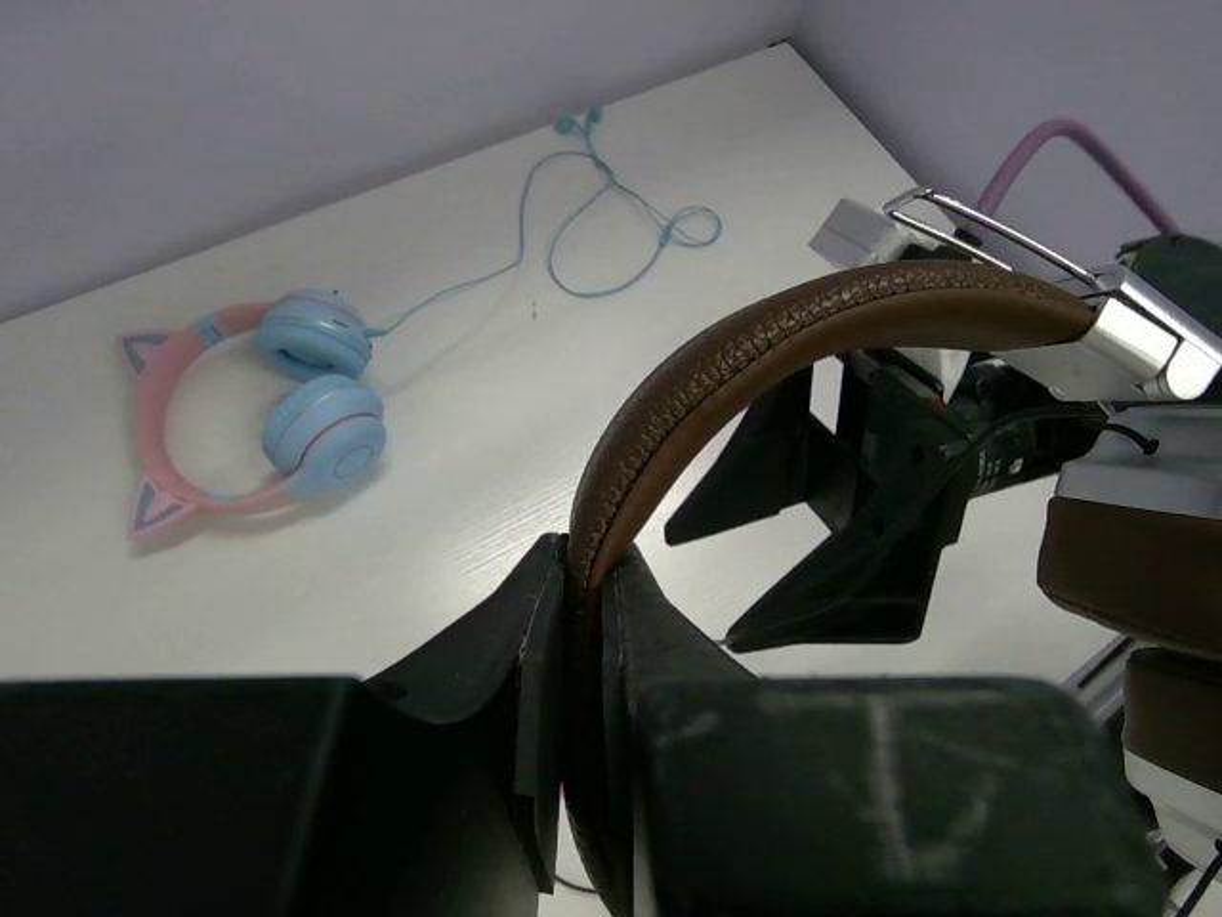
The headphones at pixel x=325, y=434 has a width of 7.0 inches.
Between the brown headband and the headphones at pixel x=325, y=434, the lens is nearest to the brown headband.
